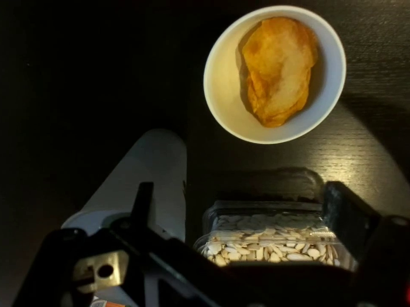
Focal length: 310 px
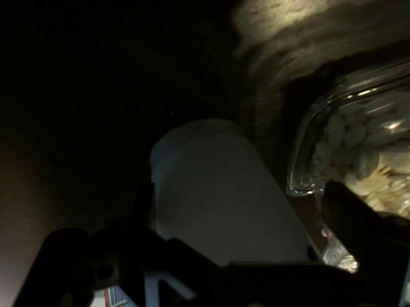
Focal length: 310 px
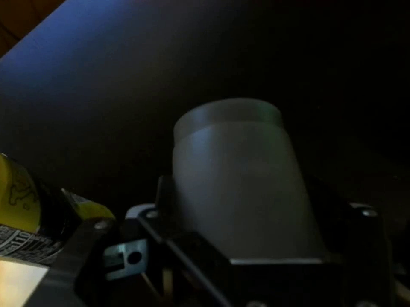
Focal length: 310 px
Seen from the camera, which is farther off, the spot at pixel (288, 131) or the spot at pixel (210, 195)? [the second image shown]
the spot at pixel (288, 131)
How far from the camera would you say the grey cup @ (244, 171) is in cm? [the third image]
13.6 cm
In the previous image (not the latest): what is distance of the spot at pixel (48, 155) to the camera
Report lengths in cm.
16.0 cm
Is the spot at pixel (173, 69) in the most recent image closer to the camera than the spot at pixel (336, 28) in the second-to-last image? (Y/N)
N
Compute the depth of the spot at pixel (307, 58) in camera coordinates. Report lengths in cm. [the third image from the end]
27.4 cm
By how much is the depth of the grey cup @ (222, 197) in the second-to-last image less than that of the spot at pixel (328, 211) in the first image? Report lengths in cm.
2.1 cm
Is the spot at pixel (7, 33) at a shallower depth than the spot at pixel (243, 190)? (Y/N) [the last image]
N
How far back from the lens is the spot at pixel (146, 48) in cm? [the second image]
12.7 cm
